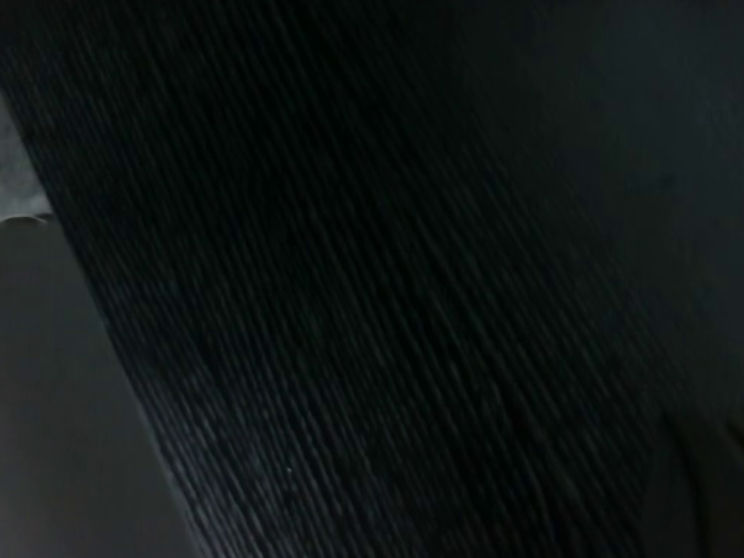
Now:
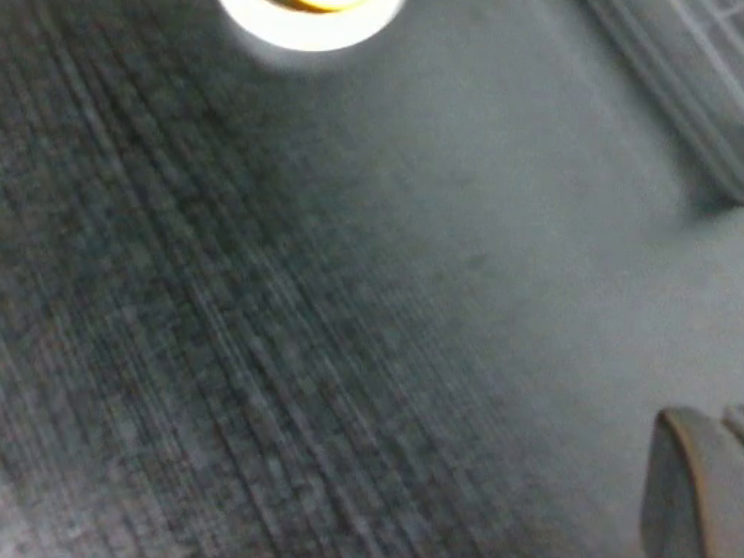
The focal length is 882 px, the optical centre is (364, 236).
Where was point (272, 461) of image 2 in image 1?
[452, 364]
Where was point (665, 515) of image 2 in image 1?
on the gripper
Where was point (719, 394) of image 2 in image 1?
out of view
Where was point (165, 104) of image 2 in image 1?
[350, 11]
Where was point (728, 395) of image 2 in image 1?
out of view
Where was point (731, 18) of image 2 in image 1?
out of view
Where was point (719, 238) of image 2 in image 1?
out of view
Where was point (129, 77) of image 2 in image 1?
out of view
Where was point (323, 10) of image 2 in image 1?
out of view
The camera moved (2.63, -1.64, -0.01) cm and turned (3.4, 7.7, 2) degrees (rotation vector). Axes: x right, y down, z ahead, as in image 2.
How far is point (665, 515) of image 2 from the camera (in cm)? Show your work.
Match in image 1: it moves with the camera, so can't triangulate
Depth by eye: about 11.0 cm
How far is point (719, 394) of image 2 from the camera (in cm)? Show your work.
Match in image 1: out of view, so can't triangulate
Depth by eye: about 39.1 cm
